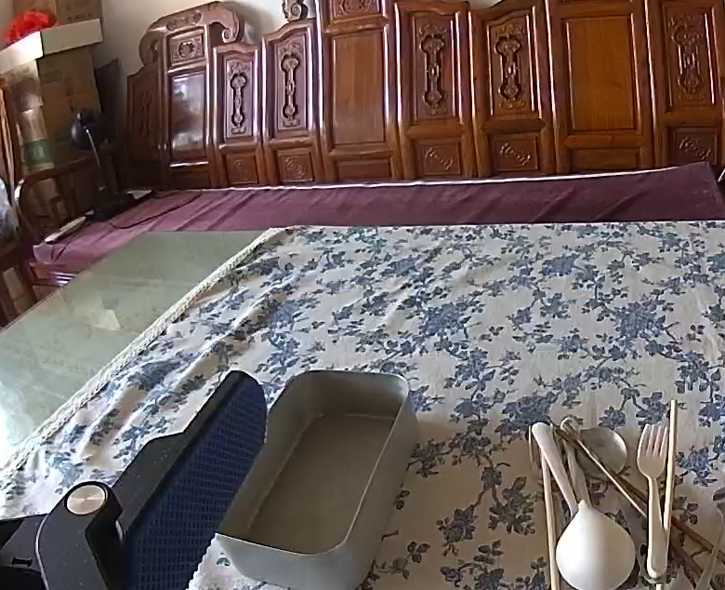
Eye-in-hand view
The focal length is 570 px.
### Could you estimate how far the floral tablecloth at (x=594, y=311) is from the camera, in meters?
0.64 m or so.

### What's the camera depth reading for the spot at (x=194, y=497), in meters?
Looks like 0.10 m.

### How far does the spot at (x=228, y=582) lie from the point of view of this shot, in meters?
Roughly 0.41 m from the viewpoint.

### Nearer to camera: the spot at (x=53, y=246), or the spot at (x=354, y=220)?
The spot at (x=354, y=220) is nearer the lens.

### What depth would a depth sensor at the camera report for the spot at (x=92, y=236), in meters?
About 1.67 m from the camera.

